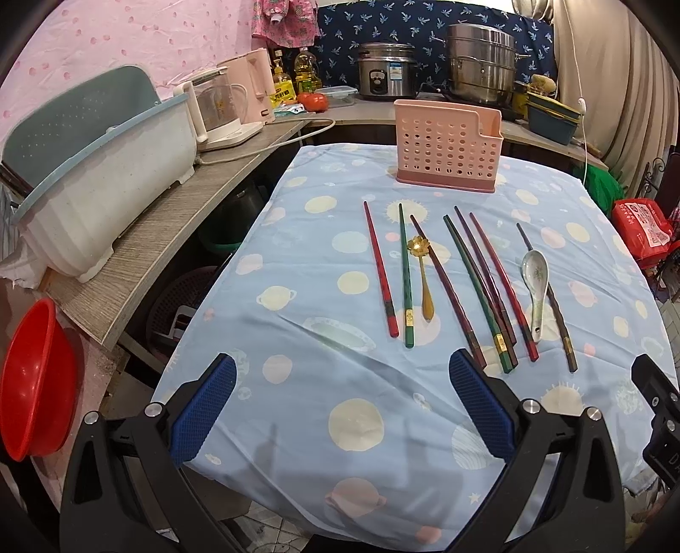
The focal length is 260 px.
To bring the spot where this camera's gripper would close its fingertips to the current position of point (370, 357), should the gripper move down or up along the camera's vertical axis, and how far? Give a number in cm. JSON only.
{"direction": "down", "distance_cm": 3.9}

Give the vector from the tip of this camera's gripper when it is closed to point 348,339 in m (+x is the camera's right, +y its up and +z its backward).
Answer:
(0.008, -0.026, -0.117)

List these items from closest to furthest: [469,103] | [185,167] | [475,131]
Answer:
1. [475,131]
2. [185,167]
3. [469,103]

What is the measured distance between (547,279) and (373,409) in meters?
0.241

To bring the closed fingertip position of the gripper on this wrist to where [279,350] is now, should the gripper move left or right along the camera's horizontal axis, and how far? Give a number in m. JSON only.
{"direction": "left", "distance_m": 0.059}

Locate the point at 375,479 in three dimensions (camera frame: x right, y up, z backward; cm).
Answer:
(2.7, -15.6, -15.5)

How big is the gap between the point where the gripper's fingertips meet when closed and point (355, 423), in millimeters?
106

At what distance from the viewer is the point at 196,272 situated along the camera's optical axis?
63.0 centimetres

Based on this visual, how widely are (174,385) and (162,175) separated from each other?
362 mm

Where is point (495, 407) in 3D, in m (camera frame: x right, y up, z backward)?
(0.050, -0.042, -0.065)

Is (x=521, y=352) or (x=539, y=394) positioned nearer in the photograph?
(x=539, y=394)

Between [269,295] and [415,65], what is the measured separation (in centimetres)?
106.9

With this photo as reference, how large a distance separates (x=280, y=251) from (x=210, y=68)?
54.5cm

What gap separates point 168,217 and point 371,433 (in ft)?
1.347

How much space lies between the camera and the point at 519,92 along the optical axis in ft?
2.293

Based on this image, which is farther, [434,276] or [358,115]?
[358,115]

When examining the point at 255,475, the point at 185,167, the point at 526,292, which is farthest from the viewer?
the point at 185,167

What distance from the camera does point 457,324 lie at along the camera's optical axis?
0.241 meters

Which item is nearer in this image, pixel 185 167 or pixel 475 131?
pixel 475 131

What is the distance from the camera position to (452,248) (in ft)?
1.036

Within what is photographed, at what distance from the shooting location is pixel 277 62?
74.1 cm

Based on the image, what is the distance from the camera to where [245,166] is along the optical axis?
43.9 centimetres

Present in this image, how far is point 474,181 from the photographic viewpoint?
399mm

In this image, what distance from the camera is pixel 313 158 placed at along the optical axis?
1.861ft

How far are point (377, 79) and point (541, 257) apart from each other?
3.038 feet

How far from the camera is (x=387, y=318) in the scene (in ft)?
0.840

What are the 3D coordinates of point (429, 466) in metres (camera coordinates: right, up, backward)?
(0.069, -0.149, -0.155)
